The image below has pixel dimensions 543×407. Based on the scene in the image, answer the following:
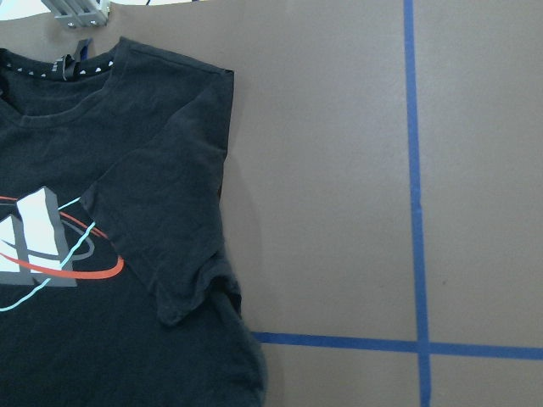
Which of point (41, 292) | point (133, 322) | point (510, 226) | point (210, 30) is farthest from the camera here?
point (210, 30)

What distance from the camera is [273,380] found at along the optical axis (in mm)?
359

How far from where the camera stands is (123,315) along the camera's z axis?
1.302ft

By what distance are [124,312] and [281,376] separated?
0.17 metres

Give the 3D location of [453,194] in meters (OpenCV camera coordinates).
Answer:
(0.173, -0.007, 0.376)

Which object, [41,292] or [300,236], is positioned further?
[41,292]

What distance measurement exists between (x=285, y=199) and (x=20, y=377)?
0.33m

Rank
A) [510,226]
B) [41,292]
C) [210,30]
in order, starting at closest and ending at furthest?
[510,226] → [41,292] → [210,30]

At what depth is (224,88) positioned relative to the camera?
1.465 ft

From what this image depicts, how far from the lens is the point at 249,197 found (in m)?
0.41

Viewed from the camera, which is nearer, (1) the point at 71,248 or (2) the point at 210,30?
(1) the point at 71,248

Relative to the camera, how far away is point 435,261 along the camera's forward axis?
0.36 m

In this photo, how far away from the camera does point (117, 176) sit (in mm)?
443

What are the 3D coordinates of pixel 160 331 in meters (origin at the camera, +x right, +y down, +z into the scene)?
(-0.110, 0.127, 0.385)

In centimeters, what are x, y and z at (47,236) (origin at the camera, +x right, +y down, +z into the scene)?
(-25.2, 3.8, 43.8)

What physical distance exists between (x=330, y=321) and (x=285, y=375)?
6.3 centimetres

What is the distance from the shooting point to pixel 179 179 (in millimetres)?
424

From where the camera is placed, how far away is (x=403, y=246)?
1.218ft

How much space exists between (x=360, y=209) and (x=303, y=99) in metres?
0.14

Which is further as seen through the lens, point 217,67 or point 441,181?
point 217,67

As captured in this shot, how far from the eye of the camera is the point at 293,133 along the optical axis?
42.3 cm

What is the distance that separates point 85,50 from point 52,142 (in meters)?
0.13

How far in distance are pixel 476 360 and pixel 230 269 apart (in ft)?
0.75
